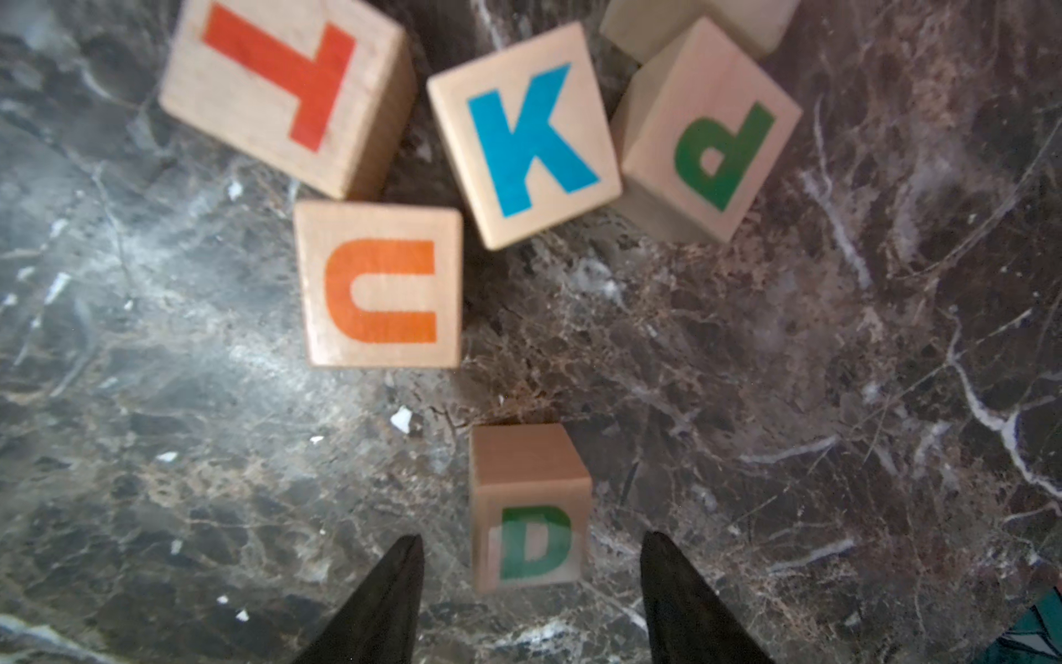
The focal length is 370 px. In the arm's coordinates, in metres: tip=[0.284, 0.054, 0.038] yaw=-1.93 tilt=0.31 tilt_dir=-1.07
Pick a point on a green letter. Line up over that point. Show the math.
Green letter: at (706, 134)
Going straight down, the gripper lands at: (528, 553)
Error right in the image ≈ 0.035 m
Error up in the image ≈ 0.092 m
Image right, in the arm's axes = (cos(yaw), sin(yaw)) = (cos(-1.93), sin(-1.93)) = (-0.352, -0.936)
Image up, in the arm's axes = (-sin(yaw), cos(yaw)) = (0.936, -0.352)
Move = error right · image right + error up · image up = 0.035 · (-0.352, -0.936) + 0.092 · (0.936, -0.352) = (0.074, -0.065) m
Target = tip + move = (0.284, 0.054) + (0.074, -0.065) = (0.358, -0.011) m
Distance to move = √(0.074² + (-0.065)²) = 0.098 m
Lined up already (within 0.02 m)? 0.098 ≥ 0.02, so no
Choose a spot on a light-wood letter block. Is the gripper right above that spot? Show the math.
Light-wood letter block: at (518, 107)
Going straight down, the gripper lands at: (528, 553)
Error right in the image ≈ -0.004 m
Error up in the image ≈ 0.094 m
Image right, in the arm's axes = (cos(yaw), sin(yaw)) = (cos(-1.93), sin(-1.93)) = (-0.352, -0.936)
Image up, in the arm's axes = (-sin(yaw), cos(yaw)) = (0.936, -0.352)
Move = error right · image right + error up · image up = -0.004 · (-0.352, -0.936) + 0.094 · (0.936, -0.352) = (0.089, -0.029) m
Target = tip + move = (0.284, 0.054) + (0.089, -0.029) = (0.373, 0.025) m
Distance to move = √(0.089² + (-0.029)²) = 0.094 m
Lined up (within 0.02 m)? 0.094 ≥ 0.02, so no
